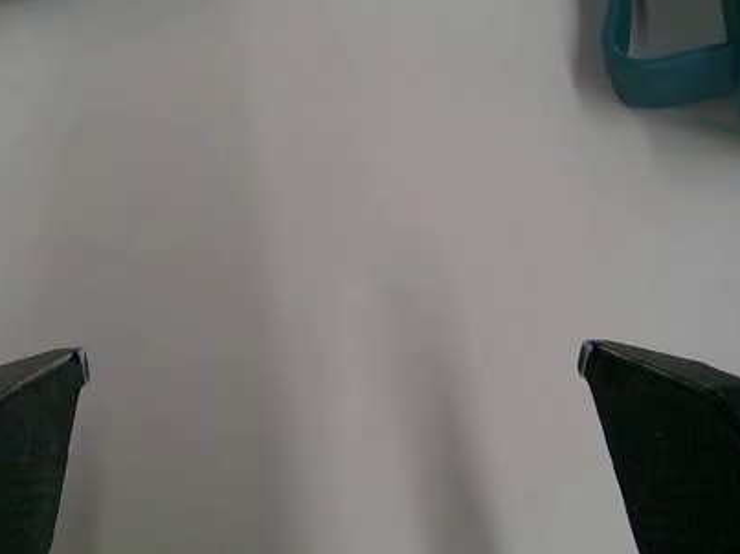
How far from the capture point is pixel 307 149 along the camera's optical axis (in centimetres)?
19.6

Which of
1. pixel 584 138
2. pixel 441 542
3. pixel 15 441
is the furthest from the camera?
pixel 584 138

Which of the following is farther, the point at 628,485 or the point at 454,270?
the point at 454,270

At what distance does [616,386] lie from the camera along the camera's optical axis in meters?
0.097

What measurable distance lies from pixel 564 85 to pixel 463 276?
6.7 centimetres

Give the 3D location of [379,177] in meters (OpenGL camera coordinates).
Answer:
(0.002, 0.026, -0.193)

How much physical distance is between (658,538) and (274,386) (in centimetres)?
9.8

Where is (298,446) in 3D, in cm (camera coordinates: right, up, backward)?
(-1.6, -3.8, -15.9)

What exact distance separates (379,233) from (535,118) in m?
0.056

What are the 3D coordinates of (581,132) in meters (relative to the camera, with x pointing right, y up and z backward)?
(0.056, 0.038, -0.200)

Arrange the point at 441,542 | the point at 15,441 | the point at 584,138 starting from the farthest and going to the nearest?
1. the point at 584,138
2. the point at 441,542
3. the point at 15,441

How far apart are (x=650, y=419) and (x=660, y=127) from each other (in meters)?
0.134

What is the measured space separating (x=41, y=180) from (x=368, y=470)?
11.5 cm

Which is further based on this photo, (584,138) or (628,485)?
(584,138)

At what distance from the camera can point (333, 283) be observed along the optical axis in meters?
0.178

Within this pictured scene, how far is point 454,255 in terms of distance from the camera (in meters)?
0.182

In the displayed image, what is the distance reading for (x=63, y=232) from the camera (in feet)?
0.594

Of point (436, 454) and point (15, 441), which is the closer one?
point (15, 441)

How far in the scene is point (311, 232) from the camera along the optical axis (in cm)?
18.4

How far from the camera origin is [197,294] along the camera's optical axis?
175 millimetres

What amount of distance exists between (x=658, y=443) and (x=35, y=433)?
0.236 feet

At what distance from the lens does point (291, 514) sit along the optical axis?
152mm

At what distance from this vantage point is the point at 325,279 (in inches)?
7.02
